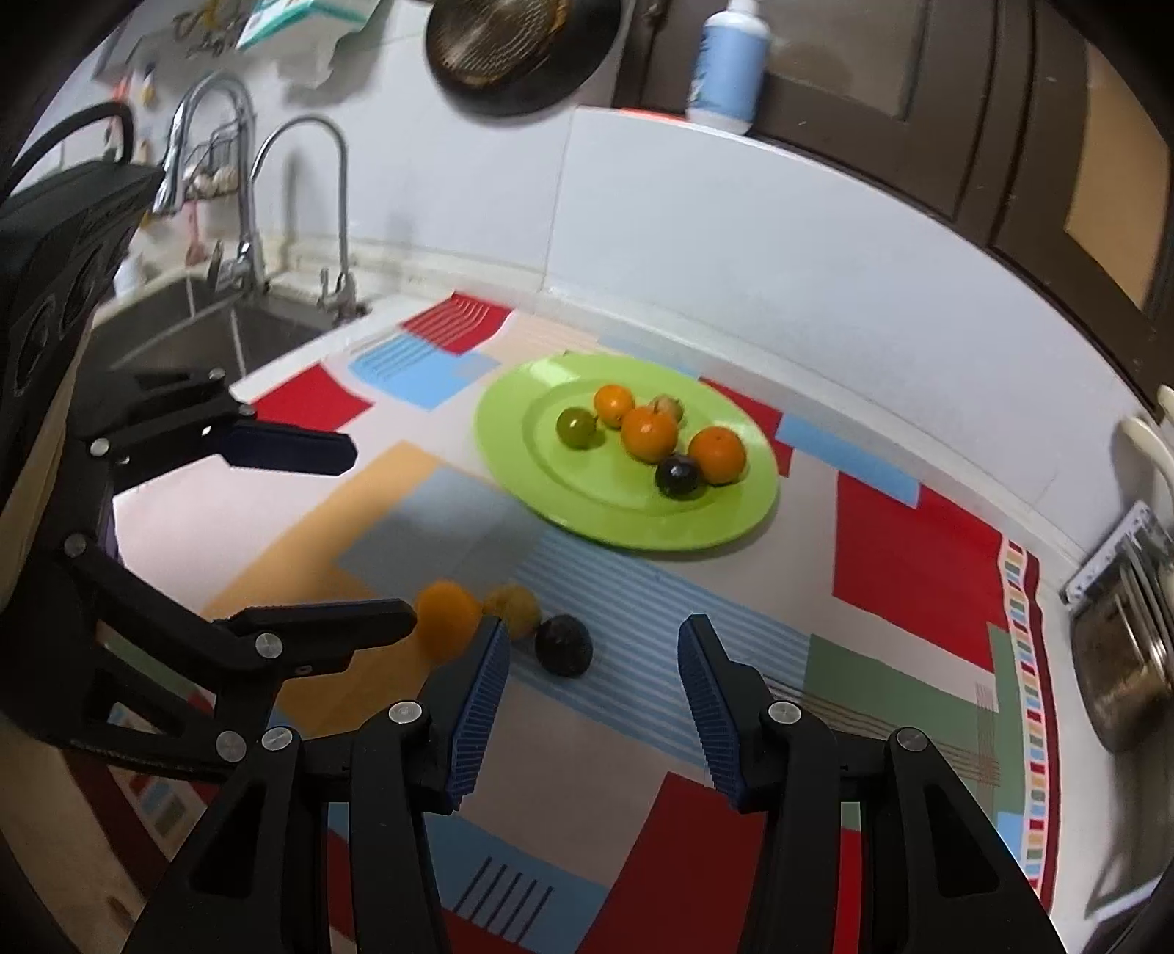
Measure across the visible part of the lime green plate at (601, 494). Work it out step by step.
Physical size ≈ 21.4 cm
Edge pixels: (477, 409), (775, 494)
Size in pixels = √((775 − 477)² + (494 − 409)²) = 310 px
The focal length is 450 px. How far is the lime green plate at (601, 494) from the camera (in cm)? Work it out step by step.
Depth = focal length × physical size ÷ size in pixels = 450 × 21.4 ÷ 310 = 31.1 cm
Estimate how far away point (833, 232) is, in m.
0.29
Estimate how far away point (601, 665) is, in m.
0.21
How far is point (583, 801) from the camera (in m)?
0.16
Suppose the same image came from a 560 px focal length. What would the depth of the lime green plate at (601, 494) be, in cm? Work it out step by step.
Depth = focal length × physical size ÷ size in pixels = 560 × 21.4 ÷ 310 = 38.7 cm
